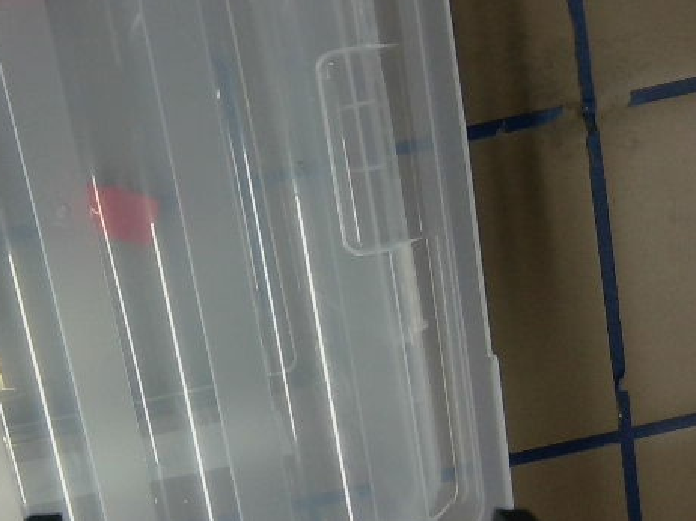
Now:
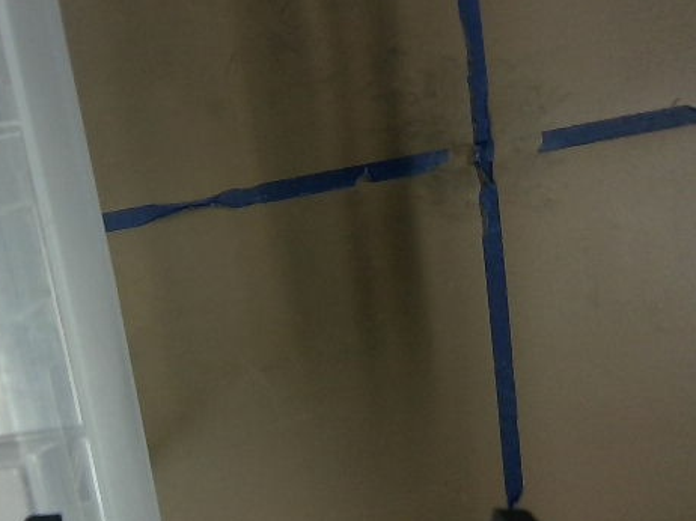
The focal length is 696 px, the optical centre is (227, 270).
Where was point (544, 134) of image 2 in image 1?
[632, 93]
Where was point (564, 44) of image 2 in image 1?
[643, 27]
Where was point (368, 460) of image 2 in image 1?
[507, 348]
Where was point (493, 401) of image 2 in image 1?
[600, 298]
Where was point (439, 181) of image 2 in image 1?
[556, 129]
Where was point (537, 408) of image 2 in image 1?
[633, 303]
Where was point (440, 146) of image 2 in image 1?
[557, 104]
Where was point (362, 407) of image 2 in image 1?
[502, 306]
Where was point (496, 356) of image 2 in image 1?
[602, 262]
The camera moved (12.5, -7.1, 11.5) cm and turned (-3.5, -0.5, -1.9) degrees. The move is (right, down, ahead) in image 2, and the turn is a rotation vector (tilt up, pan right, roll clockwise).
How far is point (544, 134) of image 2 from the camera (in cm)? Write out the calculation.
Same point in image 1: (632, 93)
Lens distortion: small
With the camera's turn undone = (632, 93) rotated by (3.5, 0.5, 1.9) degrees = (654, 60)
Shift in x = 654 − 544 = 110 px
Pixels from centre = 654 − 227 = 427 px
Depth = (focal length × move right − pixels from centre × move ahead) / shift = (696 × 12.5 − 427 × 11.5) / 110 = (8700 − 4910.5) / 110 = 3789.5 / 110 = 34.5 cm
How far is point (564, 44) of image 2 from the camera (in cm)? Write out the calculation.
Same point in image 1: (643, 27)
Lens distortion: small
With the camera's turn undone = (643, 27) rotated by (3.5, 0.5, 1.9) degrees = (670, -9)
Shift in x = 670 − 564 = 106 px
Pixels from centre = 670 − 227 = 443 px
Depth = (focal length × move right − pixels from centre × move ahead) / shift = (696 × 12.5 − 443 × 11.5) / 106 = (8700 − 5094.5) / 106 = 3605.5 / 106 = 34.0 cm
